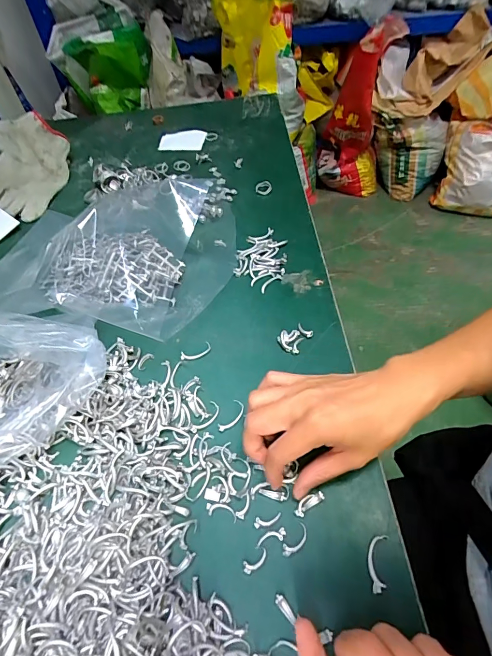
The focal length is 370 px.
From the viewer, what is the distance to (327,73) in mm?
1597

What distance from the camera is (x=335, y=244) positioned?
1.52 meters

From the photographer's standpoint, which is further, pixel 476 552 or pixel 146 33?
pixel 146 33

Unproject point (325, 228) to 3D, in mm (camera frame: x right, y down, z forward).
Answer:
(337, -421, 1586)

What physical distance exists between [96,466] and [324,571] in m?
0.19

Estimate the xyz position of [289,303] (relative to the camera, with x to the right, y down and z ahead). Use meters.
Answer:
(0.047, -0.027, 0.402)

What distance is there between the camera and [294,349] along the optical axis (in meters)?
0.36

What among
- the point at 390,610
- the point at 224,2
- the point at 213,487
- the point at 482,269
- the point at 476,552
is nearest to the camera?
the point at 390,610

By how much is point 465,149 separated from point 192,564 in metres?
1.75

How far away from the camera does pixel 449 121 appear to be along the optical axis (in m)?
1.56

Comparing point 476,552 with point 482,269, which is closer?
point 476,552

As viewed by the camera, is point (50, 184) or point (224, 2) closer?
point (50, 184)

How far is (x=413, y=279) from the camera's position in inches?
54.53

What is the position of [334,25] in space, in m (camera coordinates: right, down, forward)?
(0.353, -1.202, 1.488)

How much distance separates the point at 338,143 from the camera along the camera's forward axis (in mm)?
1592

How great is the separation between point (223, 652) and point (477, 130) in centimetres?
180.3

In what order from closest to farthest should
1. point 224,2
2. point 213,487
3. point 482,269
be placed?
1. point 213,487
2. point 224,2
3. point 482,269

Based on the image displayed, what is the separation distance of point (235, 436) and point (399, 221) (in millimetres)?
1541

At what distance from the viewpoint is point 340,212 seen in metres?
1.70

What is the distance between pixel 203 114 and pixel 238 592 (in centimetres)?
67.5

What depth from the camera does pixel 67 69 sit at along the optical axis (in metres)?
1.27

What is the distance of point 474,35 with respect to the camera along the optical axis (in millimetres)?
1423

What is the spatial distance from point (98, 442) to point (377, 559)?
0.764ft
